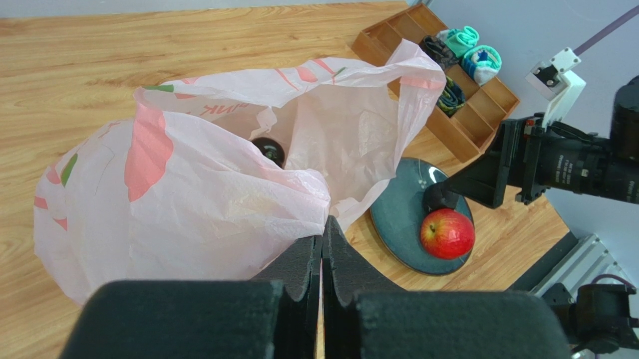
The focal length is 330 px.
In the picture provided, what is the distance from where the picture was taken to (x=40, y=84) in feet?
1.421

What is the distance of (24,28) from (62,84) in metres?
0.105

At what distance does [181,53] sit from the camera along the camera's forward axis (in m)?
0.536

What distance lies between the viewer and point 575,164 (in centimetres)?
32.7

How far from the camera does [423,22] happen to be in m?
0.806

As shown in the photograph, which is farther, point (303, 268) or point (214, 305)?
point (303, 268)

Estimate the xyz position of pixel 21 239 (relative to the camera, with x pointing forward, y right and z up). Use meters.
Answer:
(0.356, -0.336, -0.063)

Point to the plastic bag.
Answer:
(194, 187)

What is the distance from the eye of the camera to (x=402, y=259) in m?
0.494

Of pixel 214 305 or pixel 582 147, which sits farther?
pixel 582 147

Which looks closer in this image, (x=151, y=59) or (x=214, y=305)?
(x=214, y=305)

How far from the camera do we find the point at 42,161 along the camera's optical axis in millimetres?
395

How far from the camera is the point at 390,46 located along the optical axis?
28.82 inches

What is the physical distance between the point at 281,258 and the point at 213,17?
0.627m

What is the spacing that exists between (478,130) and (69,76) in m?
0.742

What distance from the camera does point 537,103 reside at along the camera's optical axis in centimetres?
75.4

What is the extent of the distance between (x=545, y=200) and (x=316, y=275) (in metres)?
0.817

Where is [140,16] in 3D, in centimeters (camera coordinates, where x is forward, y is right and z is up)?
(53.7, -30.7, 27.9)
